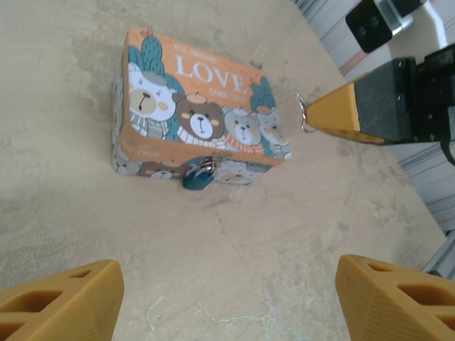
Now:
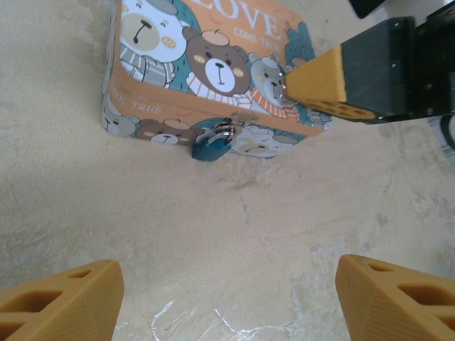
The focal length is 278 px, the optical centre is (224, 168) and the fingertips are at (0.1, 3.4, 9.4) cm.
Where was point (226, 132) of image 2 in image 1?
[209, 167]
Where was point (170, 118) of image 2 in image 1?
[166, 159]
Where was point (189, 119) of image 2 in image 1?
[180, 159]
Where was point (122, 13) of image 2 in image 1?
[129, 90]
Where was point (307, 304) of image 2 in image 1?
[277, 298]
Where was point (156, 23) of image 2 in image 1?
[153, 94]
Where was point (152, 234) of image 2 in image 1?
[144, 244]
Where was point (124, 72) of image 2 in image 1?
[134, 131]
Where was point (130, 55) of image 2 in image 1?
[137, 118]
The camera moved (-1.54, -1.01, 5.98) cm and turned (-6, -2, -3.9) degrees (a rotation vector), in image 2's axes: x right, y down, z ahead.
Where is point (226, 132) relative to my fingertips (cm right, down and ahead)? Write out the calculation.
In image 1: (209, 167)
Lens distortion: small
With the camera's turn undone = (209, 167) rotated by (6, 2, 3.9) degrees = (220, 137)
Disparity in x = 220 − 226 = -6 px, too small to triangulate
Depth by eye ≈ 20.9 cm
Right of the camera = (x − centre x) × depth / focal length = (226 − 224) × 20.9 / 278 = 0.2 cm
Down from the camera = (y − centre y) × depth / focal length = (132 − 168) × 20.9 / 278 = -2.7 cm
Offset = (right, down, depth) − fingertips = (0.2, -2.7, 20.9) − (0.1, 3.4, 9.4) = (0.1, -6.1, 11.5) cm
Between the fingers? no
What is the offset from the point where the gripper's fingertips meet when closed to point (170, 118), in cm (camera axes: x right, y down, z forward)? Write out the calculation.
In image 1: (166, 159)
Lens distortion: small
With the camera's turn undone = (166, 159) rotated by (6, 2, 3.9) degrees = (177, 126)
Disparity in y = 126 − 118 = 8 px, too small to triangulate
Depth by eye ≈ 18.9 cm
Right of the camera = (x − centre x) × depth / focal length = (170 − 224) × 18.9 / 278 = -3.7 cm
Down from the camera = (y − centre y) × depth / focal length = (118 − 168) × 18.9 / 278 = -3.4 cm
Offset = (right, down, depth) − fingertips = (-3.7, -3.4, 18.9) − (0.1, 3.4, 9.4) = (-3.8, -6.8, 9.5) cm
Between the fingers? no
